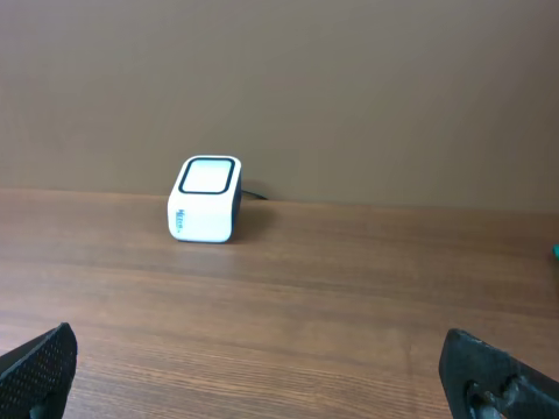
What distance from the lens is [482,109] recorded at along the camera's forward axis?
1.774 feet

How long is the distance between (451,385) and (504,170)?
57.2 centimetres

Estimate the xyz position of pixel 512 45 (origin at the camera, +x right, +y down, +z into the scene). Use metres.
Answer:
(0.301, -0.212, 0.501)

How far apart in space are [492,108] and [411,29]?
159 mm

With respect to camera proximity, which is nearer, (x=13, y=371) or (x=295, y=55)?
(x=13, y=371)

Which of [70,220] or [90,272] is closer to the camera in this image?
[90,272]

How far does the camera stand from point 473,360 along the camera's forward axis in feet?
0.274

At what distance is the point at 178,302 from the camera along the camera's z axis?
0.404 metres

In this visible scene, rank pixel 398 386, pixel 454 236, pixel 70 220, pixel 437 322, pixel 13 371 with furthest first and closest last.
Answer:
pixel 70 220, pixel 454 236, pixel 437 322, pixel 398 386, pixel 13 371

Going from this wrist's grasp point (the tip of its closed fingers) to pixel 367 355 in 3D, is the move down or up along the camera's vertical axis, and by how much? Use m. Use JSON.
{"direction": "down", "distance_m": 0.095}

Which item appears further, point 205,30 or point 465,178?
point 465,178

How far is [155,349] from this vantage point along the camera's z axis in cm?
34.1

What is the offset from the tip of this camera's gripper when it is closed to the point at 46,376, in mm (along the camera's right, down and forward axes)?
(-45, 2, -16)

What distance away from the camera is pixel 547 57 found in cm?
50.2

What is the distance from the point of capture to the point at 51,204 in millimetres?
637

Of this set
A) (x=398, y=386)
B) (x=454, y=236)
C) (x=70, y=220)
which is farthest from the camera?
(x=70, y=220)

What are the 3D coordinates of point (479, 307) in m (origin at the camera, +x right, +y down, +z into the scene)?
(0.205, 0.101, 0.398)

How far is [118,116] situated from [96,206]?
0.517ft

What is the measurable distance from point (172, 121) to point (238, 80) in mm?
130

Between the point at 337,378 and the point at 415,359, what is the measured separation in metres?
0.074

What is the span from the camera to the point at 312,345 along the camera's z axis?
0.350 metres

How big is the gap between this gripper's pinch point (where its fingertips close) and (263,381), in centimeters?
24.3

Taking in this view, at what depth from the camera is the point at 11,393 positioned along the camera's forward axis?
0.068 meters

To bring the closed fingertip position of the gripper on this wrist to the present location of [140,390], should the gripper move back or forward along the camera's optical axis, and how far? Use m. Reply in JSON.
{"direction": "forward", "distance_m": 0.207}

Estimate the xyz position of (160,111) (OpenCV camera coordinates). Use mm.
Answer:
(-196, -161, 606)

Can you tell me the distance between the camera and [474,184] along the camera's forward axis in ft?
1.937

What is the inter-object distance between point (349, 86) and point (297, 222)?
212mm
